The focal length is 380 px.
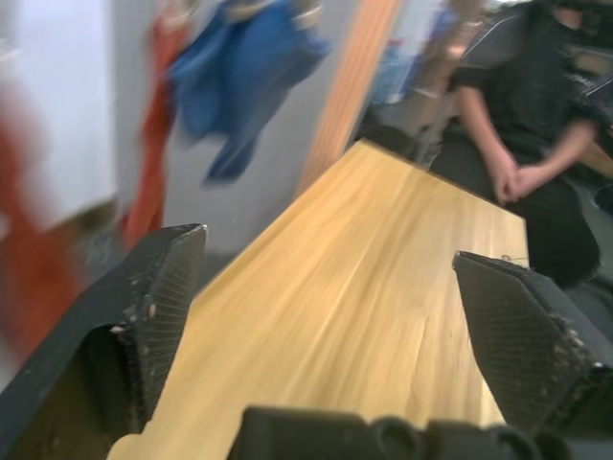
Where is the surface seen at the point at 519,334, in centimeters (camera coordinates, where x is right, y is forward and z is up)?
(4.3, 7.5, -2.1)

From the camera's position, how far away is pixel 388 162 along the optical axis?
2.100 ft

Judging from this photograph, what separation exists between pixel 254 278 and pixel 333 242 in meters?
0.12

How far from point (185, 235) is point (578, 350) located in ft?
0.26

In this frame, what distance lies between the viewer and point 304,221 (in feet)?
1.52

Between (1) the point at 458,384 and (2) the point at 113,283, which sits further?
(1) the point at 458,384

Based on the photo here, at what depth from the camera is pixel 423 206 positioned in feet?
1.82

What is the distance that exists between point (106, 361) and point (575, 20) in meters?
1.23

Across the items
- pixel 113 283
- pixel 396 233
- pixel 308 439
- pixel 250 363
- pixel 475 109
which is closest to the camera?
pixel 308 439

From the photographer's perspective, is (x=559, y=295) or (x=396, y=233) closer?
(x=559, y=295)

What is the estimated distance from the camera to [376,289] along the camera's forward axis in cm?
39.2

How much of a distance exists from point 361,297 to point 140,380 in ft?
1.07

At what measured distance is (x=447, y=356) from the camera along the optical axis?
34.0 cm

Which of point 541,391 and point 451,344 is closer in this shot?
point 541,391

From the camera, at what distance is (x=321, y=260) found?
1.354 ft

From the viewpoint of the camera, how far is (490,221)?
1.879 ft

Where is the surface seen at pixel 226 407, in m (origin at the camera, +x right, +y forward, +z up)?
(-0.054, 0.258, -0.121)

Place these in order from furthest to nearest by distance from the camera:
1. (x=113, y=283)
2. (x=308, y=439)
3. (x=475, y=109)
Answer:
(x=475, y=109) > (x=113, y=283) > (x=308, y=439)

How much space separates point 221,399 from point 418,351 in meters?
0.18

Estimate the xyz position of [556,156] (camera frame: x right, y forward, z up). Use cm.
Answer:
(64.1, 95.5, 19.1)

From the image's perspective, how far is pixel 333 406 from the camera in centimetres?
27.6

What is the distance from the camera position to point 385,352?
12.92 inches

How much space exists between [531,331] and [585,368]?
1.2cm
